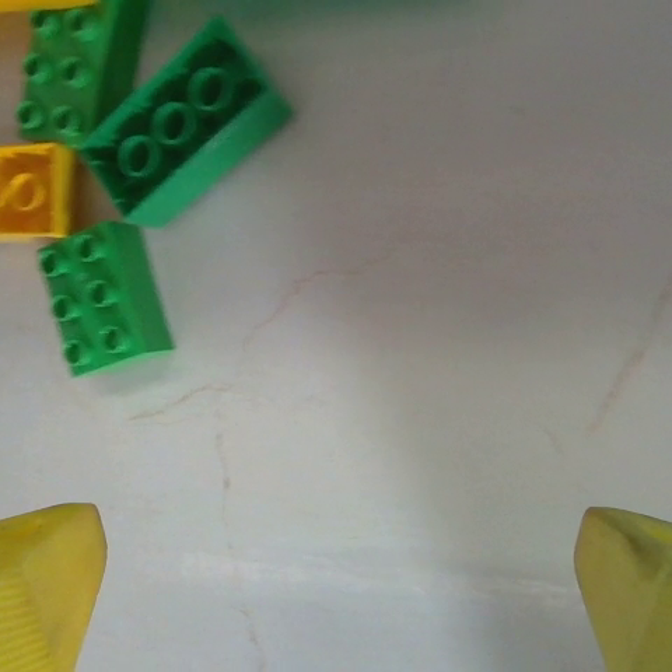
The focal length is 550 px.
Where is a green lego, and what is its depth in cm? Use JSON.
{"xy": [182, 132], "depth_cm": 17.9}
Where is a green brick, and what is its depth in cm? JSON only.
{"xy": [79, 66], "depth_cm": 18.4}
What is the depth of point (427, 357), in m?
0.176
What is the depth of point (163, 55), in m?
0.198
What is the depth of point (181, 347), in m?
0.201
